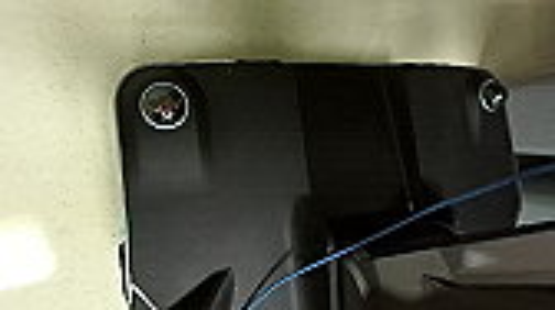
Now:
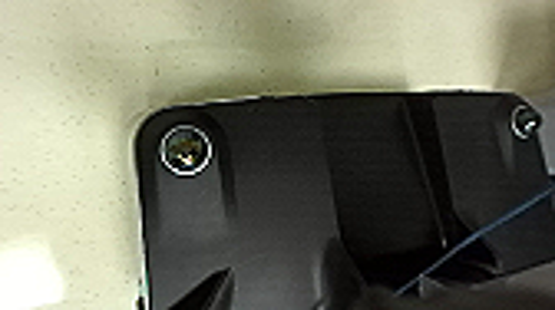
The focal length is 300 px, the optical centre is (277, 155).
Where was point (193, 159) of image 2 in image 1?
[171, 114]
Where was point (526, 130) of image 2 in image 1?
[494, 103]
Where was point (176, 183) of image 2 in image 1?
[155, 137]
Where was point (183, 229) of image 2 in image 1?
[161, 180]
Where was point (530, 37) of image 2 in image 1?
[514, 21]
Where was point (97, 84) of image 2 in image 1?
[83, 50]
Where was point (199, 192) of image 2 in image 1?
[177, 147]
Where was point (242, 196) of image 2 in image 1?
[219, 152]
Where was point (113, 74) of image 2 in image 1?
[99, 41]
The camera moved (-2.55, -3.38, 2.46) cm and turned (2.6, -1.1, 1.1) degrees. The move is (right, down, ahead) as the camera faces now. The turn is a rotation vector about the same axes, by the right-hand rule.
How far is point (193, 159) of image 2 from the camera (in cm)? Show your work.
In image 1: (171, 114)
Lens distortion: small
Without the rotation = (171, 114) rotated by (-2.6, 1.1, -1.1) degrees = (177, 130)
Disparity in y = 130 - 159 = -29 px
Pixels from centre = 130 - 155 = -25 px
Depth = (focal length * move down - pixels from centre * move ahead) / disparity = (300 * (-3.38) - (-25) * 2.46) / (-29) = (-1014 - (-61.5)) / (-29) = -952.5 / (-29) = 32.8 cm
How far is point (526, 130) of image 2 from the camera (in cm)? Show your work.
In image 1: (494, 103)
Lens distortion: small
Without the rotation = (494, 103) rotated by (-2.6, 1.1, -1.1) degrees = (500, 112)
Disparity in x = 500 - 526 = -26 px
Pixels from centre = 500 - 277 = 223 px
Depth = (focal length * move right - pixels from centre * move ahead) / disparity = (300 * (-2.55) - 223 * 2.46) / (-26) = (-765 - 548.58) / (-26) = -1313.58 / (-26) = 50.5 cm
